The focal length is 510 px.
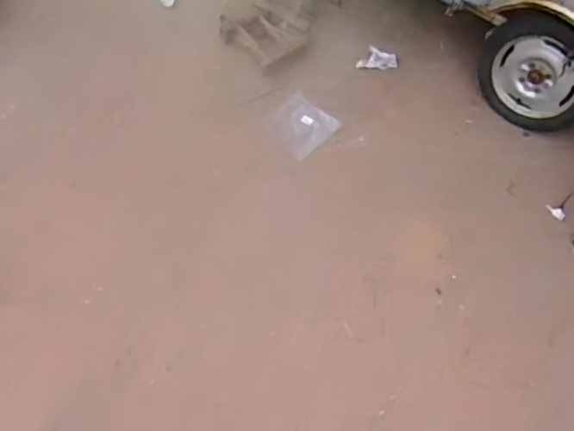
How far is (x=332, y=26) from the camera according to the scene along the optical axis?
2041mm

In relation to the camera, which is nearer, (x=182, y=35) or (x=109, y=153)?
(x=109, y=153)

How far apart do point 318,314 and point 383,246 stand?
320 millimetres

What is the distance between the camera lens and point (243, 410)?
129.9cm

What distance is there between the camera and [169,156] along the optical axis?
1.70m

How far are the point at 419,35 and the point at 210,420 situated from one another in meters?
1.64

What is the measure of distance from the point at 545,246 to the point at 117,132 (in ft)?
4.75

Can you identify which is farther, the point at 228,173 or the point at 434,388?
the point at 228,173

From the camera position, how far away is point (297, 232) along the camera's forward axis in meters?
1.59

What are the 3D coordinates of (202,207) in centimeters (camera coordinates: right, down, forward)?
(-26.7, -2.6, 162.7)

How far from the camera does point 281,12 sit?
2.07 meters

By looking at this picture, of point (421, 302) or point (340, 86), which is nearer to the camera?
point (421, 302)

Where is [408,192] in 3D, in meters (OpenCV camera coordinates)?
(0.404, -0.076, 1.708)

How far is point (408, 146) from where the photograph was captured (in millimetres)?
1778

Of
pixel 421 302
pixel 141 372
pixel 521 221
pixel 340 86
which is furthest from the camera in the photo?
pixel 340 86

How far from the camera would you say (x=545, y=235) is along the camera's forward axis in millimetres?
1648

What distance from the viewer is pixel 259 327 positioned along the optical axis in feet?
4.58

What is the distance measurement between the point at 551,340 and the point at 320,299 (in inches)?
26.24

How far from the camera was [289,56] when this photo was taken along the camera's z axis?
1.95 m

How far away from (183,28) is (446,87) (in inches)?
40.77

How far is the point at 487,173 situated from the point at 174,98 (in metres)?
1.11

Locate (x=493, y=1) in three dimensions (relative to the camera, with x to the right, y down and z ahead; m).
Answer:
(0.685, -0.711, 1.700)

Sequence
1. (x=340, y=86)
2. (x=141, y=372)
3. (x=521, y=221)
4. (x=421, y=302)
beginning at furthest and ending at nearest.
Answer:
(x=340, y=86) > (x=521, y=221) > (x=421, y=302) > (x=141, y=372)
